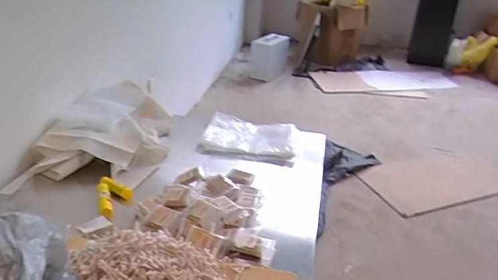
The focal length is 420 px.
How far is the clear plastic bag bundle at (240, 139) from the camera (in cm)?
135.8
